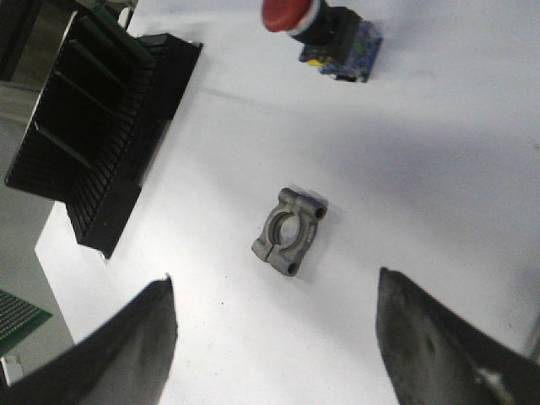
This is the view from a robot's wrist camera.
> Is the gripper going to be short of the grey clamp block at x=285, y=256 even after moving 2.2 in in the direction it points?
Yes
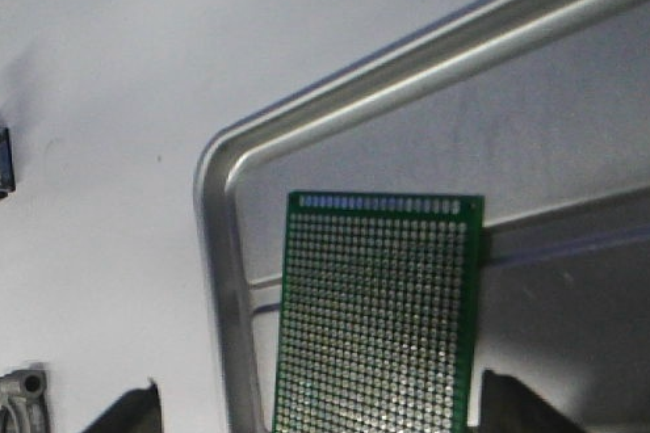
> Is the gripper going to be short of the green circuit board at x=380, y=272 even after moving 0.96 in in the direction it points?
Yes
